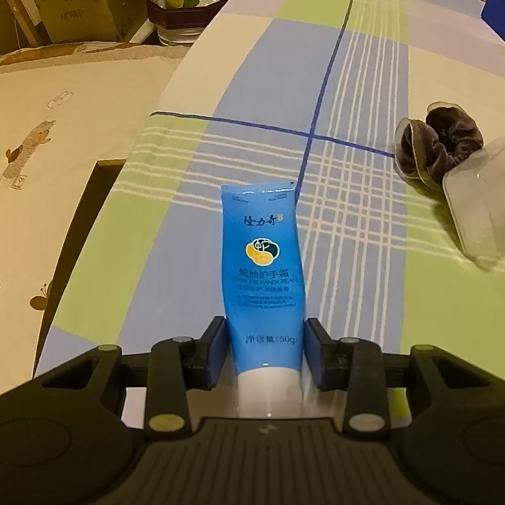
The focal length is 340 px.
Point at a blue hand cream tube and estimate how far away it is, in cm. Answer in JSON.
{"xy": [264, 295], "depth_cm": 15.4}
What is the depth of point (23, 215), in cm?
52.9
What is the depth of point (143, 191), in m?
0.213
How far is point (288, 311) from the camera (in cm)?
15.1
